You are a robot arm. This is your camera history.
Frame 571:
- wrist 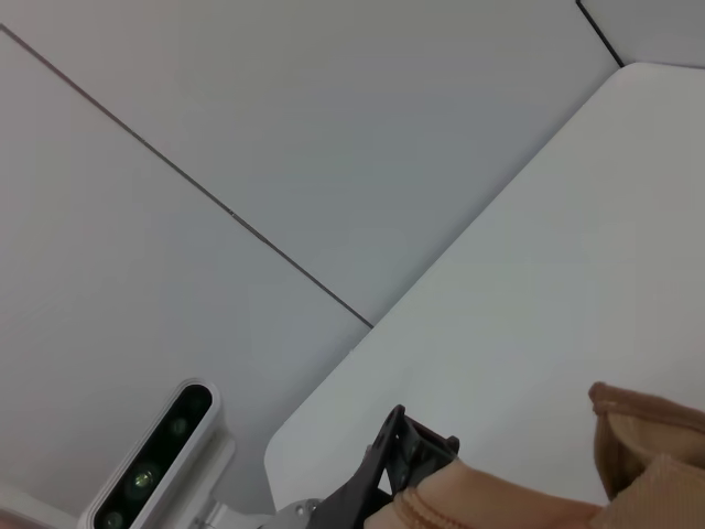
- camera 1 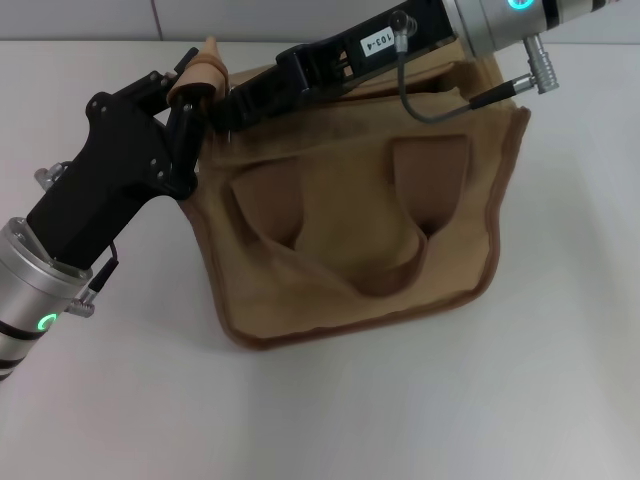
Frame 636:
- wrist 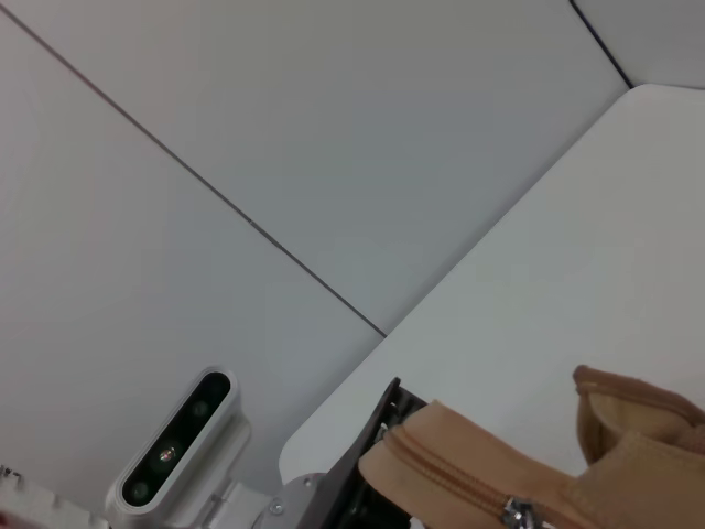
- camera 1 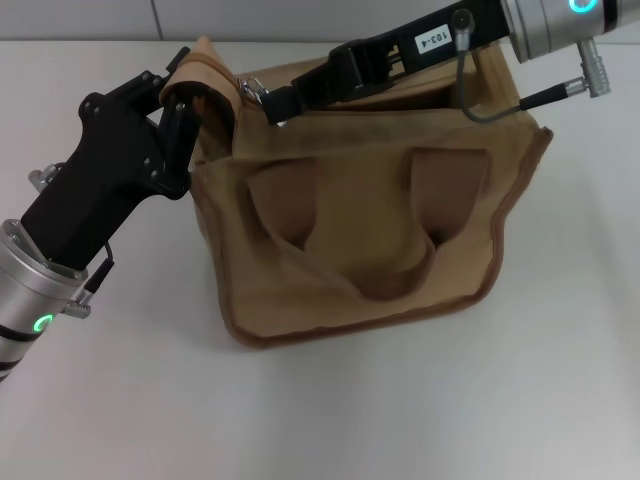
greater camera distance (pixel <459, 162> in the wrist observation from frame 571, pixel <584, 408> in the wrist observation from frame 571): Pixel <459, 162> in the wrist observation from frame 571
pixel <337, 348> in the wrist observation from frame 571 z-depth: 77cm
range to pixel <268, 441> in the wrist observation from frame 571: 79cm
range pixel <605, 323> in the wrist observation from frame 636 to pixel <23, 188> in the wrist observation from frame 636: 54cm
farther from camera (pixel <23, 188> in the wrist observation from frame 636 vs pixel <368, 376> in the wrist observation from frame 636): Pixel <368, 376> in the wrist observation from frame 636
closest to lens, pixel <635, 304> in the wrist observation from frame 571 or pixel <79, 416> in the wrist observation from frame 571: Pixel <635, 304> in the wrist observation from frame 571
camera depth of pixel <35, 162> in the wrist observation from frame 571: 61cm
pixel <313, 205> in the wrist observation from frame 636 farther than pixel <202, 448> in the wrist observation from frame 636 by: 39cm
